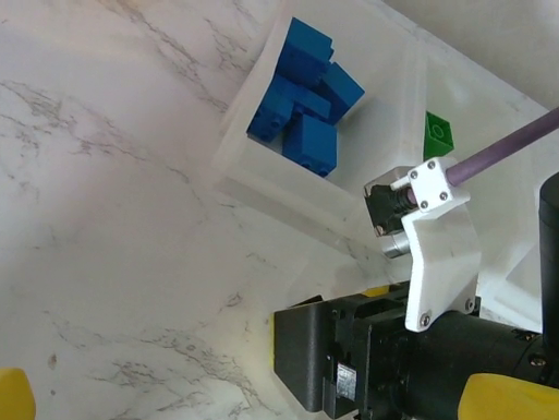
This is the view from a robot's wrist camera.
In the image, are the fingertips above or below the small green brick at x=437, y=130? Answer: below
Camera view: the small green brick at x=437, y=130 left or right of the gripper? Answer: right
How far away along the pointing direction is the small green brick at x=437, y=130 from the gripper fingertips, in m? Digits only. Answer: 0.334
